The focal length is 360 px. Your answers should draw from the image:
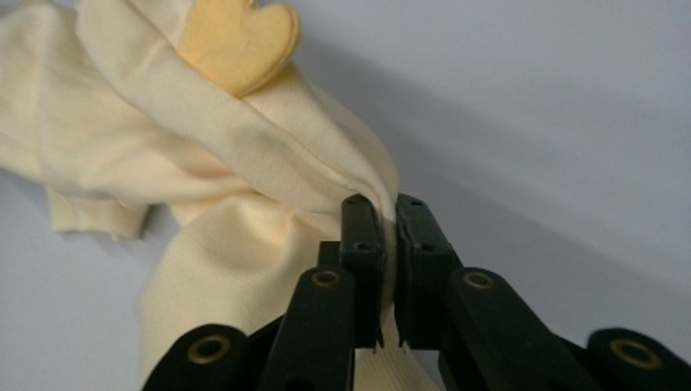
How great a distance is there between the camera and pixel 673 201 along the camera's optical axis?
0.137 metres

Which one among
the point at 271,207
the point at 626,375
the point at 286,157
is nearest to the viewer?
the point at 626,375

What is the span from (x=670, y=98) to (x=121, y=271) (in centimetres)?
27.8

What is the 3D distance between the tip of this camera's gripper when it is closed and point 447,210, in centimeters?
6.1

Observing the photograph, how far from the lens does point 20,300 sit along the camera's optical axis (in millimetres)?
208

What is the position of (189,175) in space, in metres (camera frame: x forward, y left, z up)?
(0.143, 0.063, 0.008)

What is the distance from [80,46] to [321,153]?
163 mm

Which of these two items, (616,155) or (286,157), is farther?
(616,155)

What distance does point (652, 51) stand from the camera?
15.7 centimetres

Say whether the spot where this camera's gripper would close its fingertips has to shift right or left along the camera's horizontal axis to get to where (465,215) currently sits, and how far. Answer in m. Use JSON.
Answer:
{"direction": "right", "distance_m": 0.045}

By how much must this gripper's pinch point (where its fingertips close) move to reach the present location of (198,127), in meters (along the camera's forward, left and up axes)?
(0.008, 0.059, 0.029)

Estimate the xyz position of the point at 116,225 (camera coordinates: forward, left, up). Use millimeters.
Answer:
(195, 126, -17)

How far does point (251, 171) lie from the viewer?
0.382 feet

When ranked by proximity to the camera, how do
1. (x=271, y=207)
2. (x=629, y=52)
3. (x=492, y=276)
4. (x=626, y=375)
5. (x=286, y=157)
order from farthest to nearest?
(x=629, y=52) → (x=271, y=207) → (x=286, y=157) → (x=492, y=276) → (x=626, y=375)

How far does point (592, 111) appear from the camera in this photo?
0.516ft

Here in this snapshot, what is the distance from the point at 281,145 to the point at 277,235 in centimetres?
4.3

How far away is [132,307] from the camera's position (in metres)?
0.186

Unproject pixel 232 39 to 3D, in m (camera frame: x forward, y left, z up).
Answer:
(0.120, 0.038, 0.053)

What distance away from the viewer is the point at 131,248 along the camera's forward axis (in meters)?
0.198

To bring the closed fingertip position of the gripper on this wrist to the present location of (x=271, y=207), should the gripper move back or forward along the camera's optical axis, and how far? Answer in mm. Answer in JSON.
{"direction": "forward", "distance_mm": 27}

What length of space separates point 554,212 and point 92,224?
0.789 ft

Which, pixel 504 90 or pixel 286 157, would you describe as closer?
pixel 286 157

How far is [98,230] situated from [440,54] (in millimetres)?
216

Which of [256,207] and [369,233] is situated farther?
[256,207]

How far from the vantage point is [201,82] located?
0.123 metres

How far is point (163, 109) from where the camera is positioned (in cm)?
13.2

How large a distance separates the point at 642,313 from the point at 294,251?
0.129 metres
